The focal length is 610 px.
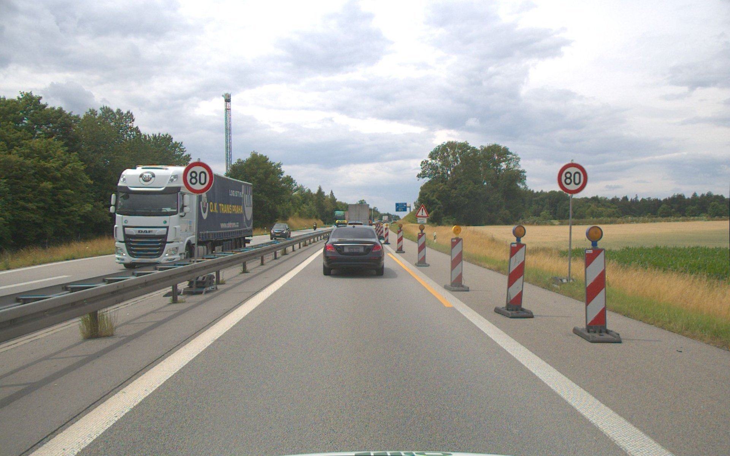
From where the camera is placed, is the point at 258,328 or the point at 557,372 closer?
the point at 557,372

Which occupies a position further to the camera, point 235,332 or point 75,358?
point 235,332

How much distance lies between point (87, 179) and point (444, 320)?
64.6 metres

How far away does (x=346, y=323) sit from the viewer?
9.48m

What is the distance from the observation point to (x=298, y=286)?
14.9 metres

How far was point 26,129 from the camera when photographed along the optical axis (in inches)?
2696

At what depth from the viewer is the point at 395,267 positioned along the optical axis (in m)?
21.7

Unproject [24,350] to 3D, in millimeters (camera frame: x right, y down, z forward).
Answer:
(-4844, 1677, 8576)

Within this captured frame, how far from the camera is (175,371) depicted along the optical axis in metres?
6.30

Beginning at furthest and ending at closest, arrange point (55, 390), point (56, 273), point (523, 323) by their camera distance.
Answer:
point (56, 273) > point (523, 323) > point (55, 390)

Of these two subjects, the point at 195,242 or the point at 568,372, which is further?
the point at 195,242

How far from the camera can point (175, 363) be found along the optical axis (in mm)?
6678

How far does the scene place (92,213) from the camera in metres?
67.3

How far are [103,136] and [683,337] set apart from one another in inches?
3001

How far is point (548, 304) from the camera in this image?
11.8m

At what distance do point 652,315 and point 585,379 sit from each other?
4651mm

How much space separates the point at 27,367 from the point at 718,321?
29.4 feet

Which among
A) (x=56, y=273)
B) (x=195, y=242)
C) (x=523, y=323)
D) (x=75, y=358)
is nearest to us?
(x=75, y=358)

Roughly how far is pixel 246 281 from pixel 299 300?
5305 mm

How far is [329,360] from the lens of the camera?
6881 millimetres

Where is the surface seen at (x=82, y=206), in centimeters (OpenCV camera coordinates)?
(-3046, -181, 6474)

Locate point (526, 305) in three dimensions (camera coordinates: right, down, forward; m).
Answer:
(2.97, 1.48, 11.76)

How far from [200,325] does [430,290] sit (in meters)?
6.37
